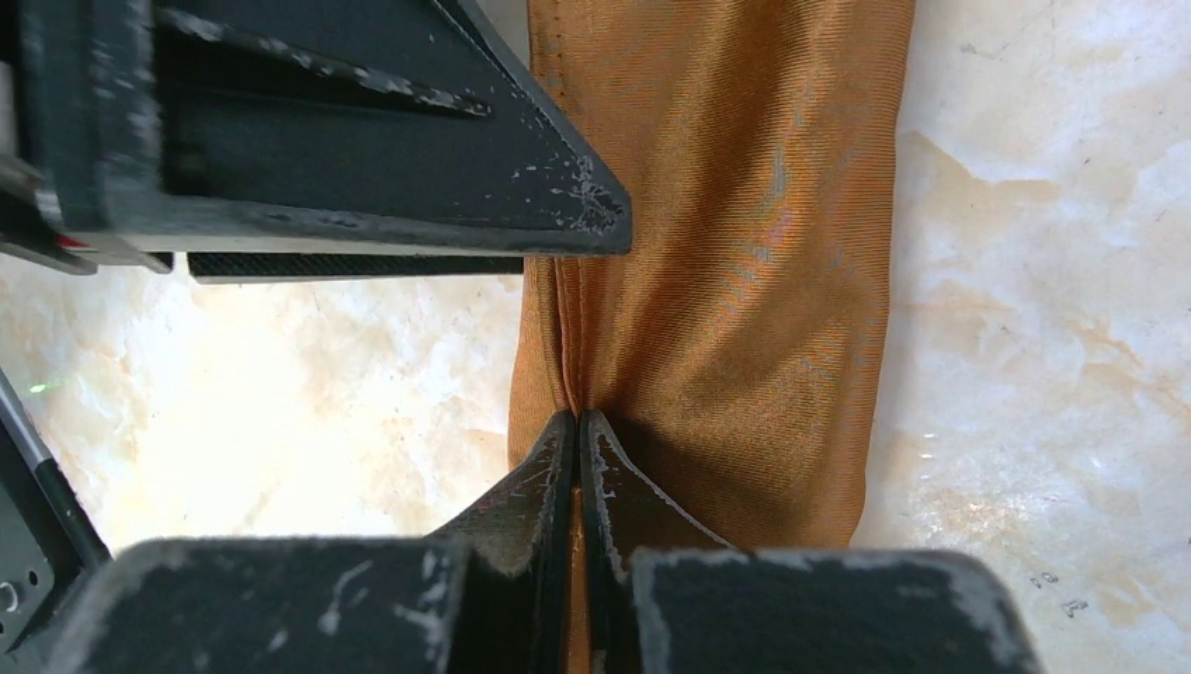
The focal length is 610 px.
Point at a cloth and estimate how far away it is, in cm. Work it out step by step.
Position in the image: (743, 280)
Endpoints: (529, 259), (888, 277)
Span in the image = sqrt((888 - 529)**2 + (277 - 259)**2) = 359 px
Actual span ~ 8.2 cm
Depth = focal length * actual span / span in the image = 610 * 8.2 / 359 = 13.9 cm
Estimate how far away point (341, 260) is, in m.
0.129
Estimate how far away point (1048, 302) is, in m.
0.116
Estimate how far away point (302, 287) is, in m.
0.191
